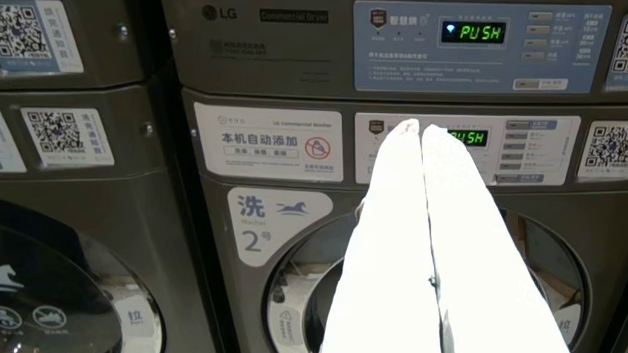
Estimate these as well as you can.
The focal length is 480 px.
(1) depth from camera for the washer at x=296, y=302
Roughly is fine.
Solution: 80 cm
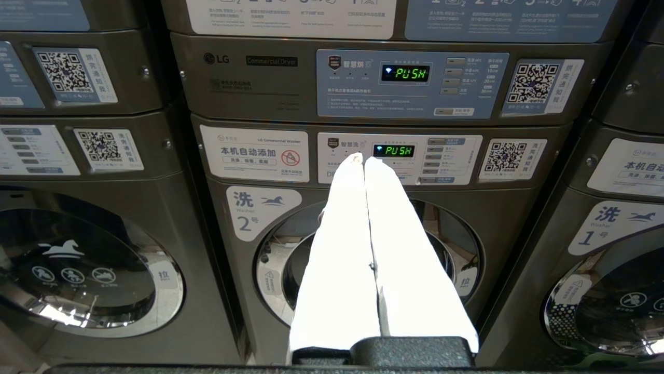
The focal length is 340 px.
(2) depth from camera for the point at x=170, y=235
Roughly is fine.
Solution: 75 cm
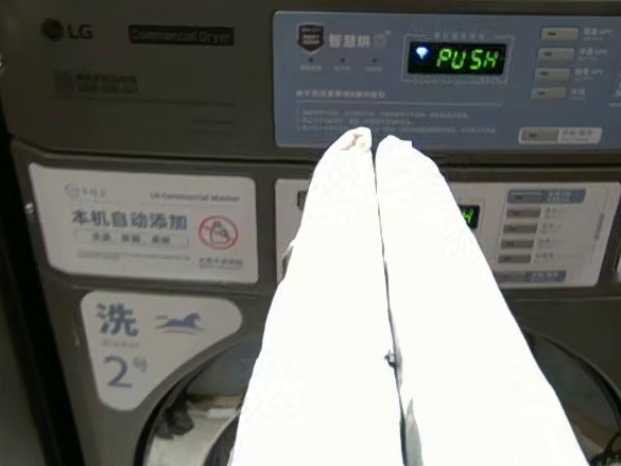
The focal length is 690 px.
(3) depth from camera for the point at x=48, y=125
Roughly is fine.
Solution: 53 cm
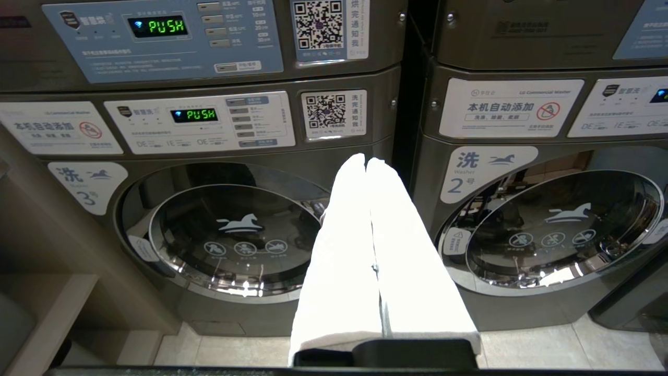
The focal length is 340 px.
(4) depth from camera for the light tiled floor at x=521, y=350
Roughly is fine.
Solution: 115 cm
